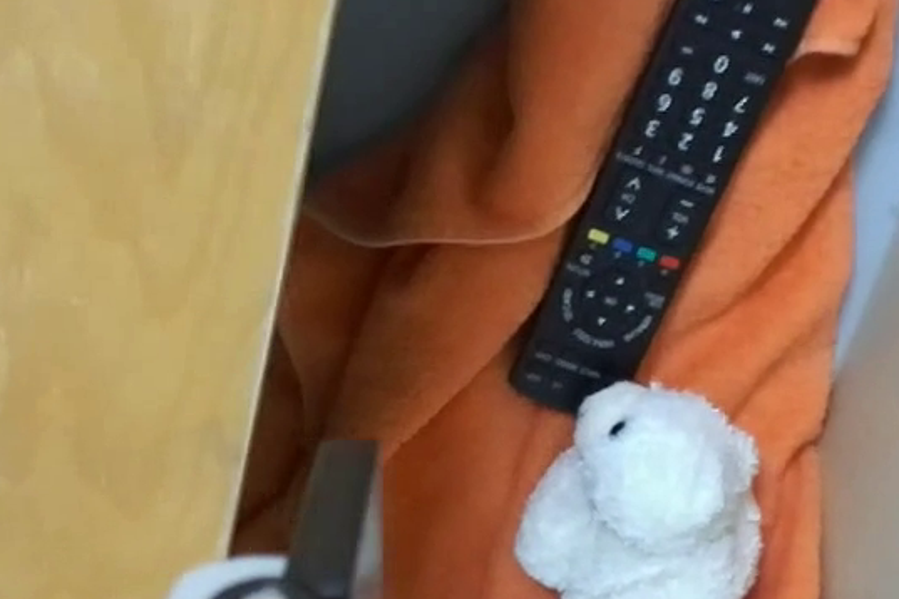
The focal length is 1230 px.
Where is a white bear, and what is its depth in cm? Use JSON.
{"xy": [638, 564], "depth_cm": 48.4}
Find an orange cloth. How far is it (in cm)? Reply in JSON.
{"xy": [429, 332], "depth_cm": 48.7}
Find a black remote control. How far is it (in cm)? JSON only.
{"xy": [680, 138], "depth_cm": 46.9}
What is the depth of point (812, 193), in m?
0.487
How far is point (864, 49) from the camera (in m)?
0.469
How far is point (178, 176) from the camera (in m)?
0.286
